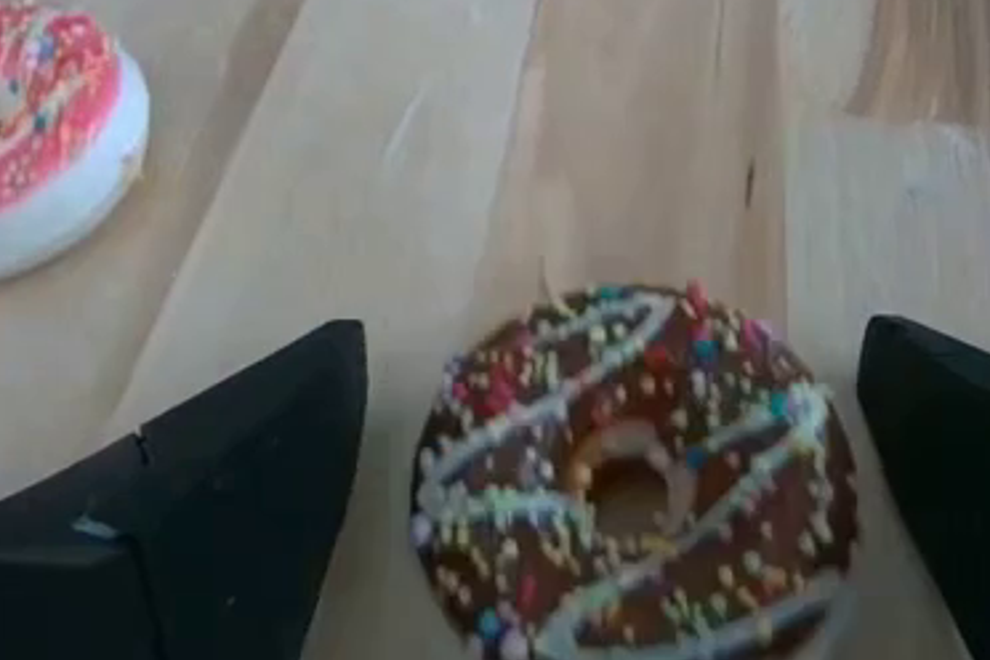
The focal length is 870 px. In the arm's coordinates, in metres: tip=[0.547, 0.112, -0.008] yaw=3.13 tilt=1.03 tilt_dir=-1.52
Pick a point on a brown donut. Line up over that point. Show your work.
Brown donut: at (634, 485)
Spot straight below the gripper: (638, 365)
Offset right in the image ≈ -0.001 m
Offset up in the image ≈ -0.016 m
Image right, in the arm's axes = (cos(yaw), sin(yaw)) = (cos(3.13), sin(3.13)) = (-1.000, 0.012)
Image up, in the arm's axes = (-sin(yaw), cos(yaw)) = (-0.012, -1.000)
Move = offset right × image right + offset up × image up = -0.001 × (-1.000, 0.012) + (-0.016) × (-0.012, -1.000) = (0.001, 0.016) m
Goal = tip + move = (0.547, 0.112) + (0.001, 0.016) = (0.548, 0.128) m
Length of the move = √(0.001² + 0.016²) = 0.016 m
Lined up before the move (within 0.02 m)? 0.016 < 0.02, so yes
